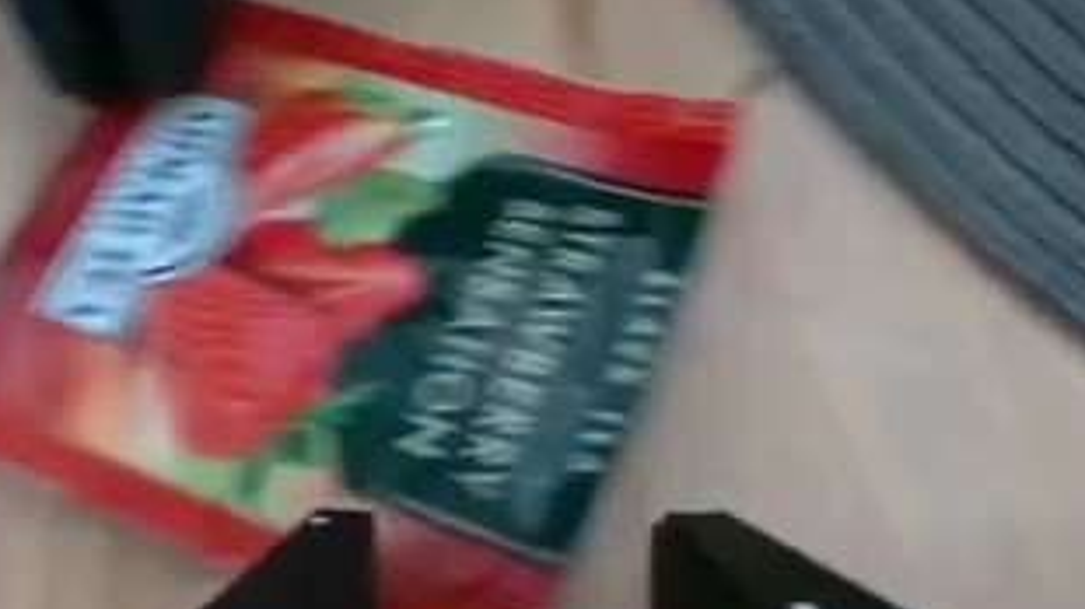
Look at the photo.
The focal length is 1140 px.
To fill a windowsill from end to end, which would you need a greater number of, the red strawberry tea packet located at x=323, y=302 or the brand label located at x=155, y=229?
The brand label.
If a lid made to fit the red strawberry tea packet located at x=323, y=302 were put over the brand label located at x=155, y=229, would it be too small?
No.
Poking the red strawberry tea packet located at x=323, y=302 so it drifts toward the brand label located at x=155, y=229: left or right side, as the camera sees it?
Right.
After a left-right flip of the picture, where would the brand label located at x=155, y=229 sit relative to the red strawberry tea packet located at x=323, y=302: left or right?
Right.
